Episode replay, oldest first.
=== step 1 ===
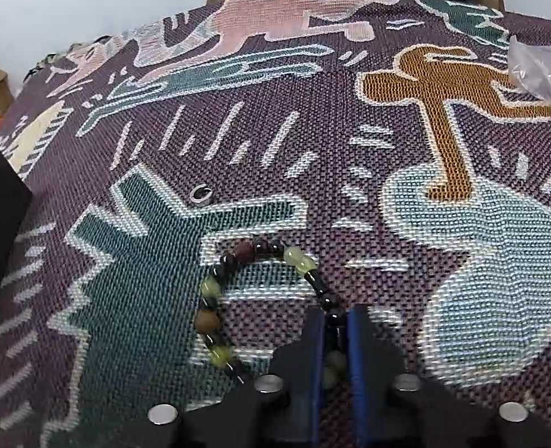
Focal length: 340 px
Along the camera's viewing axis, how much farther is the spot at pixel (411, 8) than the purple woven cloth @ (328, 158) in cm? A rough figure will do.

11

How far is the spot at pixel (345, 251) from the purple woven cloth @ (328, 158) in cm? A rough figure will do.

6

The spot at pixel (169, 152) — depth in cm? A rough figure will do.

21

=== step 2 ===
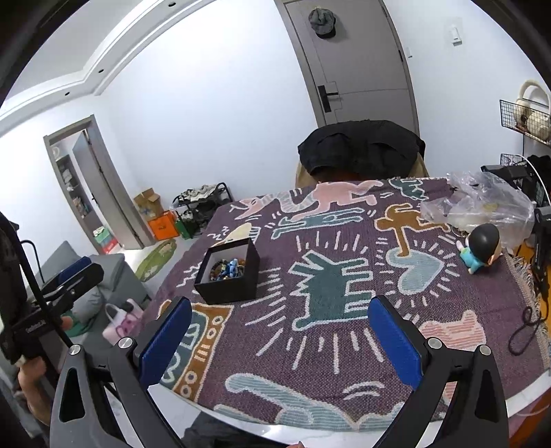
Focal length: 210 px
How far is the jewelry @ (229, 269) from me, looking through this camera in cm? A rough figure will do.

38

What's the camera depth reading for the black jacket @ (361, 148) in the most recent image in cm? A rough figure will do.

70

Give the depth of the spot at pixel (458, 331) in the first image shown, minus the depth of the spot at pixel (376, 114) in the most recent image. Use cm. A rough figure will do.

-128

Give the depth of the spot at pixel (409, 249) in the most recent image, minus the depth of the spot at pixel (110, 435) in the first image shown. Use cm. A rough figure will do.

24

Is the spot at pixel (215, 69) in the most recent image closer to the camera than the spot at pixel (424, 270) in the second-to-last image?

no

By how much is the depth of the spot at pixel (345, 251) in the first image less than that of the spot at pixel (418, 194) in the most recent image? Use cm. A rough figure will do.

33

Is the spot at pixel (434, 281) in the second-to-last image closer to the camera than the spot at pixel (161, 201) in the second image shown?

yes

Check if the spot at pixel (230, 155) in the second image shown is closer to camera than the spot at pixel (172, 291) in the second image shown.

no

